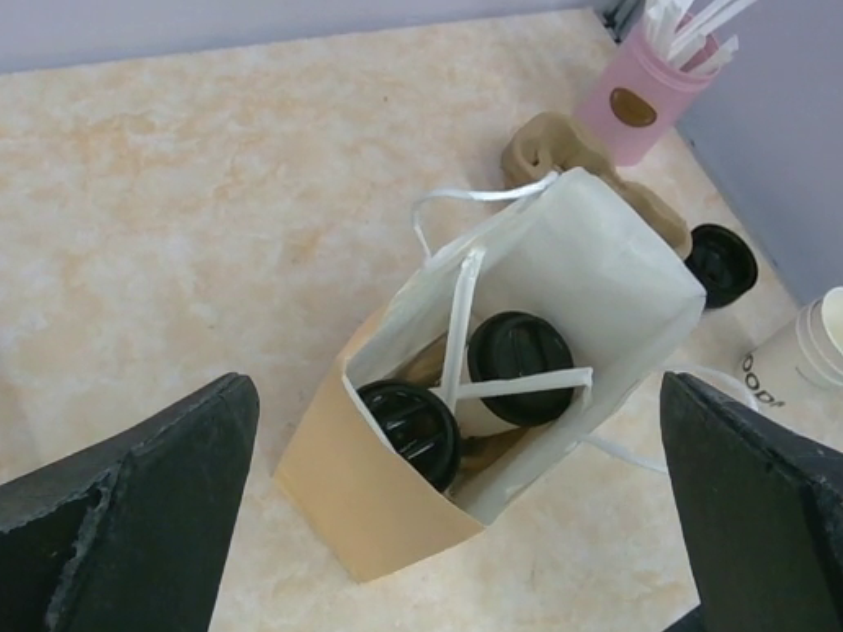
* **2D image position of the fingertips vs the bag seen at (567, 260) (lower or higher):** lower
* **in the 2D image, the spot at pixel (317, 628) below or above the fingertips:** below
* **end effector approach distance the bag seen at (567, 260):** 0.260 meters
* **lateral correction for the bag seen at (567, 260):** right
